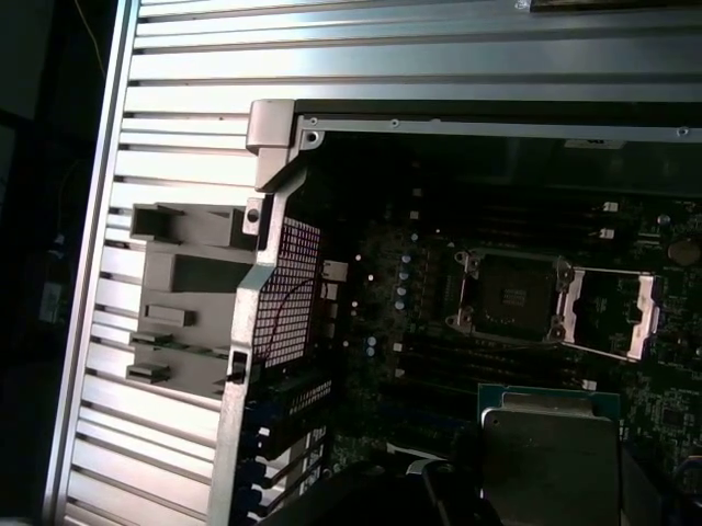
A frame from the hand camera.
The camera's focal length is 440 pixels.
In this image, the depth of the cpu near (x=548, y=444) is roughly 0.126 meters.
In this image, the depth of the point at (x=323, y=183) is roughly 0.310 meters.
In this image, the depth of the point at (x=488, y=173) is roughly 0.307 meters.
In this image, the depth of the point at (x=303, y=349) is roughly 0.343 meters.
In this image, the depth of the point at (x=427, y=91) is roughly 0.384 meters.
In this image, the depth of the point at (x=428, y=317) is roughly 0.351 meters.
